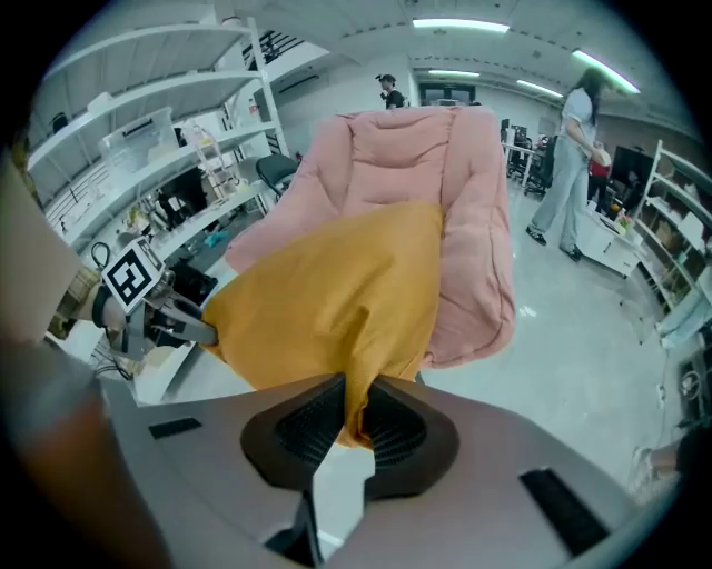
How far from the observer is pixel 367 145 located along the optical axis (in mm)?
497

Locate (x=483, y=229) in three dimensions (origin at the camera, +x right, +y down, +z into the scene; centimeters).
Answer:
(22.4, -10.6, 24.4)

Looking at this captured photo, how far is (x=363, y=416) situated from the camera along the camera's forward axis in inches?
3.86

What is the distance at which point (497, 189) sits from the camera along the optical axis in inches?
10.46

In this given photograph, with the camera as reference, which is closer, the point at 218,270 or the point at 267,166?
the point at 267,166

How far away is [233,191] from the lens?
3.081ft

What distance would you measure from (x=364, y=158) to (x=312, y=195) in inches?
9.65

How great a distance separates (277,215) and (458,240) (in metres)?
0.469

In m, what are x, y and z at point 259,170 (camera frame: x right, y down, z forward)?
(-0.551, -0.685, 0.765)

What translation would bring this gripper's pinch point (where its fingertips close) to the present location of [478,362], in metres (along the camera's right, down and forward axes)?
(0.540, 0.264, 0.492)

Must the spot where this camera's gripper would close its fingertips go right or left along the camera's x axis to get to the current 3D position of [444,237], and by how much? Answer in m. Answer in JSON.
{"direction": "right", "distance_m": 0.178}

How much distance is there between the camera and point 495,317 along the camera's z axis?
150mm

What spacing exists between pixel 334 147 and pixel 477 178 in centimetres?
50.3

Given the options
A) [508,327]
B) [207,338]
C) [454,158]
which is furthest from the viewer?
[454,158]

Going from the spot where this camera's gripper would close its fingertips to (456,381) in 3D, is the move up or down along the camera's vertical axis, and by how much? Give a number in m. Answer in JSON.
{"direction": "down", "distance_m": 0.322}

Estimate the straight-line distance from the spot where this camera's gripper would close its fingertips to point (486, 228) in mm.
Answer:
321

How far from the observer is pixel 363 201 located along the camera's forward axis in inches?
22.56

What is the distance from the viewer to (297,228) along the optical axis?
0.467 metres

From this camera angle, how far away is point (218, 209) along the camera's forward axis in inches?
30.50

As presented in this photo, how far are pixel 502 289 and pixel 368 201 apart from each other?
1.762ft

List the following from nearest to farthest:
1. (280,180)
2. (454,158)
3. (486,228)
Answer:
(486,228) < (454,158) < (280,180)

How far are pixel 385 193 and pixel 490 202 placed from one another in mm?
361

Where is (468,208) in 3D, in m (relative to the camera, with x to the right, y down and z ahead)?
(0.232, -0.167, 0.286)

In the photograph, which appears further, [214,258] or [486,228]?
[214,258]

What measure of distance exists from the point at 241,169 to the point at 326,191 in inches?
39.80

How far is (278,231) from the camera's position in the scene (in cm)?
43.1

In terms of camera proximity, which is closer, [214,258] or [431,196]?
[431,196]
